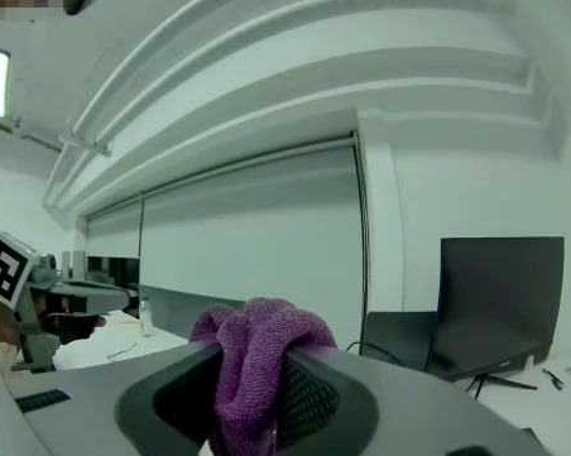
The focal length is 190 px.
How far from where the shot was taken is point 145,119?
1138 millimetres

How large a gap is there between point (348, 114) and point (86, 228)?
353.5cm

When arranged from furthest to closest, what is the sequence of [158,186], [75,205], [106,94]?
1. [75,205]
2. [158,186]
3. [106,94]

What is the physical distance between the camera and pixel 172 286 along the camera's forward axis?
3.977 feet

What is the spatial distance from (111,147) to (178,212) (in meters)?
0.851

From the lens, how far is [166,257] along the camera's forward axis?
1.273 metres

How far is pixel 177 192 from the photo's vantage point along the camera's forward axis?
133.2 centimetres

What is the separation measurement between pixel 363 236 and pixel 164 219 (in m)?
1.411

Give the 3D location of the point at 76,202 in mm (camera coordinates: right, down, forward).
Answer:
(-3110, -453, 1828)

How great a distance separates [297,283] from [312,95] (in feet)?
3.056

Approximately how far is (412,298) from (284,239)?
2.056ft

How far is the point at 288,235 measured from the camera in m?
0.990

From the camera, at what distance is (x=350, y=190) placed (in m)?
0.924

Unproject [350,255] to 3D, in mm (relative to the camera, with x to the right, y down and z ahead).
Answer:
(304, 126, 877)

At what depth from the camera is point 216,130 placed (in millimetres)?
998

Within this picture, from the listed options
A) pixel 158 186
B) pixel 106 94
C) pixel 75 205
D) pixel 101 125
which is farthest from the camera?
pixel 75 205

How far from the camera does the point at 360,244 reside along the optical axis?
2.861 ft

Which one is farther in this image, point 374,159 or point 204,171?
point 204,171

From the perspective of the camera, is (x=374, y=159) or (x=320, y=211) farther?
(x=320, y=211)

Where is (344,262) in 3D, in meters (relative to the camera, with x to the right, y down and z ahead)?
(0.276, 0.156, 0.883)

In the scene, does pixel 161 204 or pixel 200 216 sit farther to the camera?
pixel 161 204

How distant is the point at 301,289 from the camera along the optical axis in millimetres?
922

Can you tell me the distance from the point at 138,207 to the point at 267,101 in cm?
152.9
